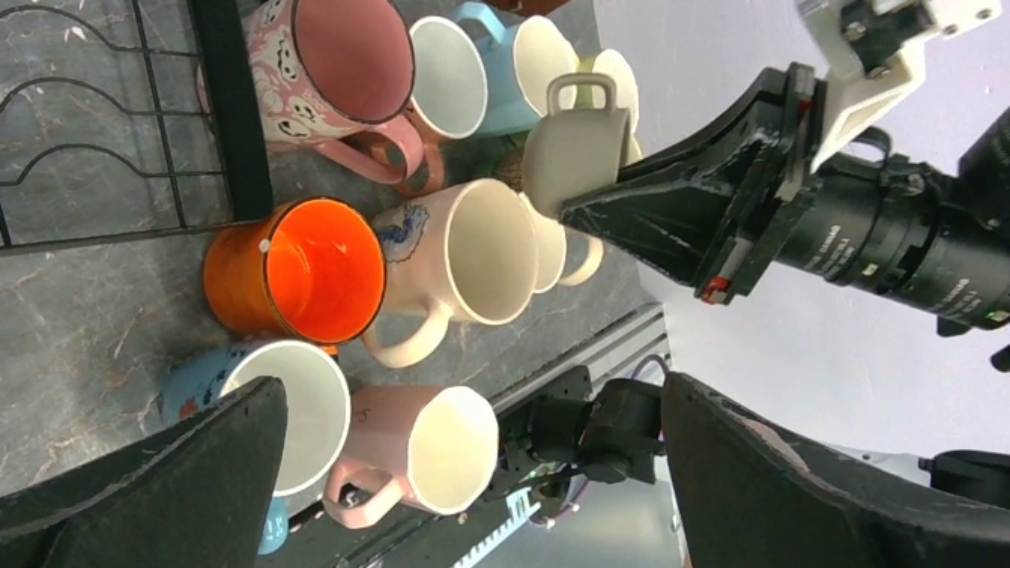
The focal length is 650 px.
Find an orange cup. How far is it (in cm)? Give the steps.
Location: (293, 268)
Endpoints: (203, 271), (385, 271)
Size in the image = 385 - 203 = 182 px
Actual size ~ 11.2 cm
Distance = focal length * actual size / size in the image = 650 * 11.2 / 182 = 40.0 cm
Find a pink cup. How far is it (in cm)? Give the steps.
Location: (329, 41)
Endpoints: (256, 88), (414, 69)
Size in the image = sqrt((414 - 256)**2 + (88 - 69)**2) = 159 px
Actual size ~ 9.3 cm
Distance = focal length * actual size / size in the image = 650 * 9.3 / 159 = 38.0 cm
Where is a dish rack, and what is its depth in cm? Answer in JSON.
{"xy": [29, 138], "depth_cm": 34.2}
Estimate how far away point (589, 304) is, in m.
0.756
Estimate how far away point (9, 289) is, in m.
0.339
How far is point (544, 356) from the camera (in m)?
0.689
